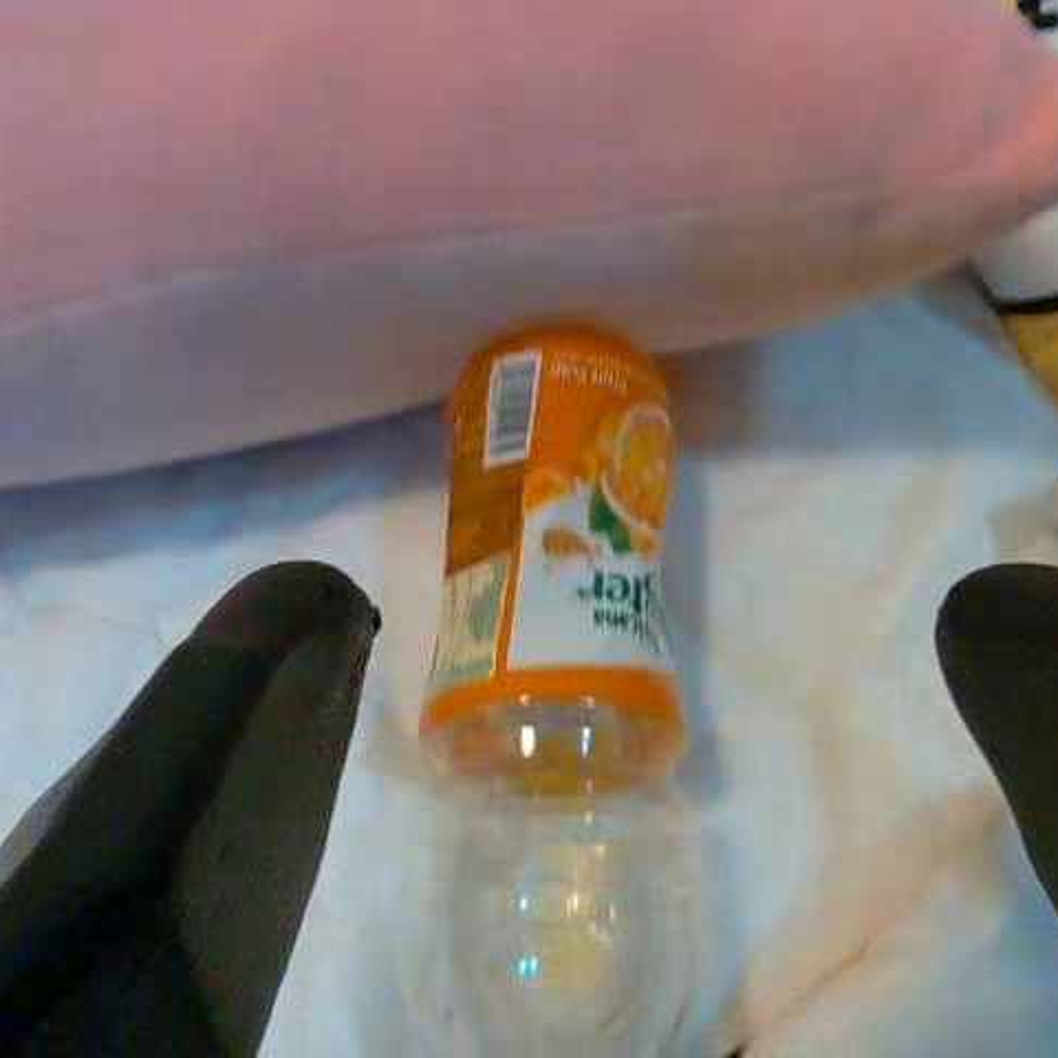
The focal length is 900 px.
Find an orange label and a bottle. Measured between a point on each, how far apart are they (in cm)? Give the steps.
Orange label: pixel (558, 413), depth: about 19.3 cm
Bottle: pixel (554, 737), depth: about 16.4 cm
Difference in the image plane: about 6.2 cm
Depth difference = 19.3 - 16.4 = 2.9 cm
Straight-line distance = sqrt(difference in the image plane^2 + depth difference^2) = sqrt(6.2^2 + 2.9^2) = 6.8 cm
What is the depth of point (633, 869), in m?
0.17
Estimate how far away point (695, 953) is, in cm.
16.2
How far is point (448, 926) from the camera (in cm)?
18.1
